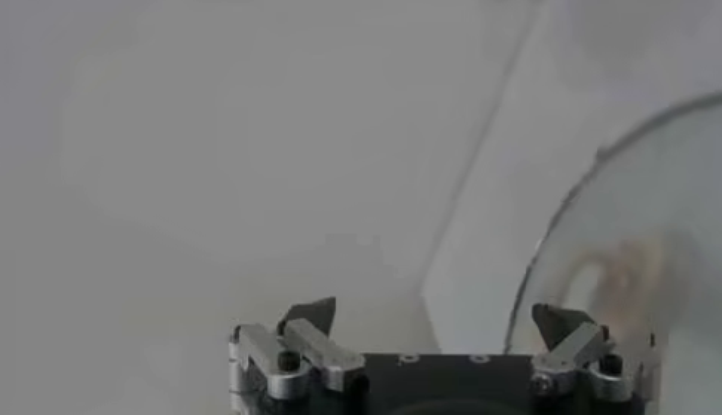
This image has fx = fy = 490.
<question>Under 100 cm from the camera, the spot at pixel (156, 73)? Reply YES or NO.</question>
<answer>YES</answer>
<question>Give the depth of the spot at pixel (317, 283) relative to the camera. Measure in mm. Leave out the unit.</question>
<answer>647</answer>
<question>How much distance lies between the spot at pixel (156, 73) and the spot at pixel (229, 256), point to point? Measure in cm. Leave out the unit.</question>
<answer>23.1</answer>
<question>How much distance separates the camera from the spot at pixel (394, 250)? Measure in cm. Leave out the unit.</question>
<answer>64.3</answer>
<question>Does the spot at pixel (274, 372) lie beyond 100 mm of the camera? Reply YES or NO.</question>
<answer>YES</answer>
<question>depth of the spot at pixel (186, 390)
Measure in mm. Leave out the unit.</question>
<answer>666</answer>
